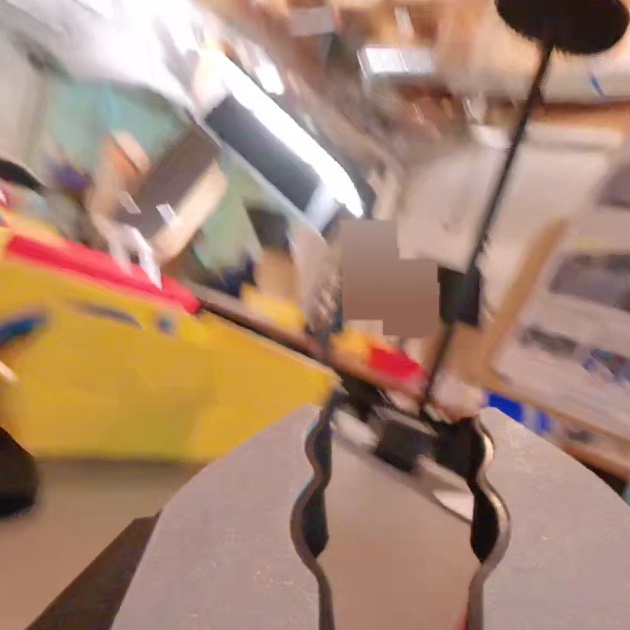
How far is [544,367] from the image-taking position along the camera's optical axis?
65.9 centimetres

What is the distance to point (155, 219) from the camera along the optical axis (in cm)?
138.9

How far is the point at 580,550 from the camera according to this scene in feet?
0.255

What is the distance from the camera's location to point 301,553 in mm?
82

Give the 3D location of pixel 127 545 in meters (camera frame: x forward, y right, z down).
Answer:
(0.088, -0.027, 0.034)

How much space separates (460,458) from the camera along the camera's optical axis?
206.9cm

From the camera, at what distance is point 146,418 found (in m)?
0.476

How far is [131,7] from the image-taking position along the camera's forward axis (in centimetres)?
571.0

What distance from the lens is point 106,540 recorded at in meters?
0.333

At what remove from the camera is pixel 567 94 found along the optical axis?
4.005 meters
